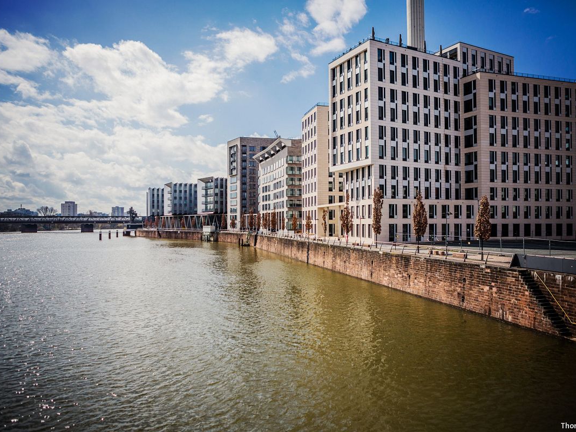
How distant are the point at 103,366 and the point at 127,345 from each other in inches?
124

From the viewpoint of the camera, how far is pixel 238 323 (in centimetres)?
2716

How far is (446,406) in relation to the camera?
14843 millimetres

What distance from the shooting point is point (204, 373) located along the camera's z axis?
18336mm

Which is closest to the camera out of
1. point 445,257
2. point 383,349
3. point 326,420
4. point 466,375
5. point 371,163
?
point 326,420

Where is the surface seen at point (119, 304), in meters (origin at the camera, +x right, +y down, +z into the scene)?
(-15.76, 8.27, 33.86)

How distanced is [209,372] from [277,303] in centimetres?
1506

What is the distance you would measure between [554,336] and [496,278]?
16.5 ft

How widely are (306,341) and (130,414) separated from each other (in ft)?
36.6

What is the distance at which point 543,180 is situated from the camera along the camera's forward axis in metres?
74.6

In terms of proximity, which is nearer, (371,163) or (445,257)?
(445,257)

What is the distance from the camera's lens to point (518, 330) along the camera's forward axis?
76.1 feet

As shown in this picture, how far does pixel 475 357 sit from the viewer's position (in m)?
19.5

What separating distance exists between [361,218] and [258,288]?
31607 mm

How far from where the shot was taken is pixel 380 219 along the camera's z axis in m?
60.2

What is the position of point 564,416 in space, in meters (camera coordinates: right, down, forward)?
(10.86, 7.84, 13.95)

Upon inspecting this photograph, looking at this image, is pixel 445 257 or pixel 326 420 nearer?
pixel 326 420

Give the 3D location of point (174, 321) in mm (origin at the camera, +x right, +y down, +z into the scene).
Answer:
(-8763, 8134, 27803)

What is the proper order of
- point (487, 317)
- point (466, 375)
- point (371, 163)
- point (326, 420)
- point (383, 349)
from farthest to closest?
1. point (371, 163)
2. point (487, 317)
3. point (383, 349)
4. point (466, 375)
5. point (326, 420)

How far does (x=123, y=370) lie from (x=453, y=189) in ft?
226

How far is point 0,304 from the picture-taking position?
3369cm

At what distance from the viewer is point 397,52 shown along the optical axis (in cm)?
6600

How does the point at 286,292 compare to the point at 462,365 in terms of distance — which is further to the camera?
the point at 286,292
